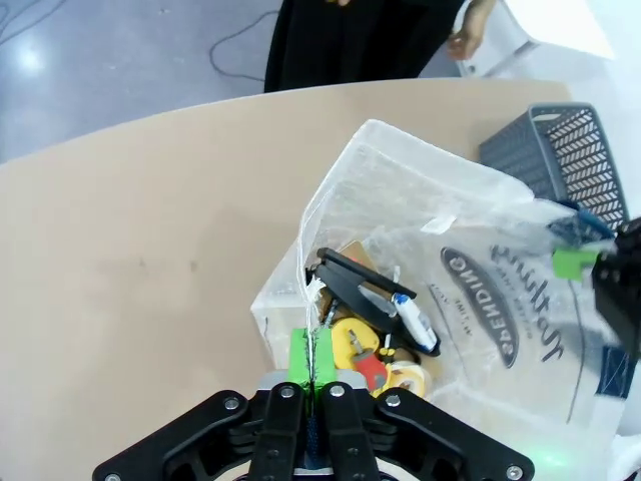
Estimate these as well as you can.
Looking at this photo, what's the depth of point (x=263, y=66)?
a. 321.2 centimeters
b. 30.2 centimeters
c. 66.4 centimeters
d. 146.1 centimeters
d.

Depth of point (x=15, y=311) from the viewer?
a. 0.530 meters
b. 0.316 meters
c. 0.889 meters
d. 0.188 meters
b.

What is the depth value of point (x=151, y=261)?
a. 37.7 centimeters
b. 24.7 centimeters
a.

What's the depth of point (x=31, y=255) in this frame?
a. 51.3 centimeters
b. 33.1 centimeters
b.

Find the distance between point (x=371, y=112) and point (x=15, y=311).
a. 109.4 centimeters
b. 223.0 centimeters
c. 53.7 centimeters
c.

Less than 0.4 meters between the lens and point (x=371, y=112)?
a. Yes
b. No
b.

